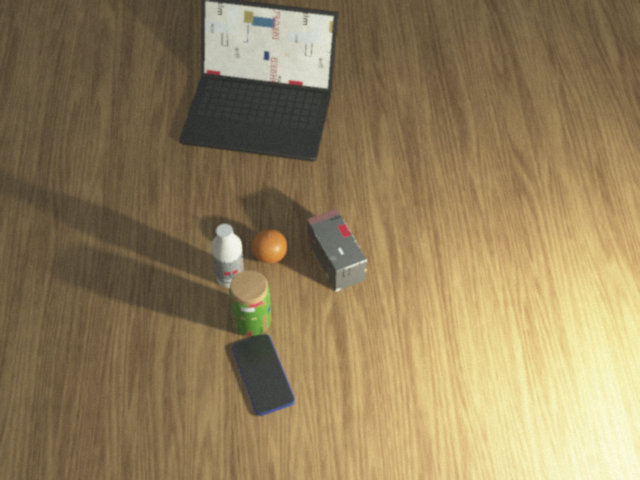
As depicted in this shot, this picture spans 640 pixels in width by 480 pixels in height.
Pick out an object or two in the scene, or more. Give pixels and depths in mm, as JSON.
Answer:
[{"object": "phone", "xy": [263, 375], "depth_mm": 1774}, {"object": "jar", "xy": [250, 303], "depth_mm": 1737}]

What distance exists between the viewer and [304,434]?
5.626 feet

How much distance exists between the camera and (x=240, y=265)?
185.6 cm

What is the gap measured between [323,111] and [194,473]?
0.87 meters

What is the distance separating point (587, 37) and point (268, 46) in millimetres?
770

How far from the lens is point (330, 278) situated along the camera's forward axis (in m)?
1.89

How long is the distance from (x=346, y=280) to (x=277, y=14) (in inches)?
25.00

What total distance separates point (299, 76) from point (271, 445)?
2.856 feet

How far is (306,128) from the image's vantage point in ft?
6.97

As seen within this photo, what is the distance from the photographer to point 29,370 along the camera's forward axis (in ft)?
5.86

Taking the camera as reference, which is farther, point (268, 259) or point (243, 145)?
point (243, 145)

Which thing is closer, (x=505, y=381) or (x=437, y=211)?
(x=505, y=381)

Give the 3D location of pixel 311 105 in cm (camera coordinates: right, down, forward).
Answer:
(-1.9, -30.0, 216.4)

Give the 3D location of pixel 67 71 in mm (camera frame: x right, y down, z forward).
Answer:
(-582, -389, 2240)

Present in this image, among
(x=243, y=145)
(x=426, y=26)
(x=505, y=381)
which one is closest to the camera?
(x=505, y=381)

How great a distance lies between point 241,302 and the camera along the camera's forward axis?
1.74 metres

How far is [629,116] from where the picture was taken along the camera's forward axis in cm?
216.6

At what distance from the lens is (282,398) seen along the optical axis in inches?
68.76
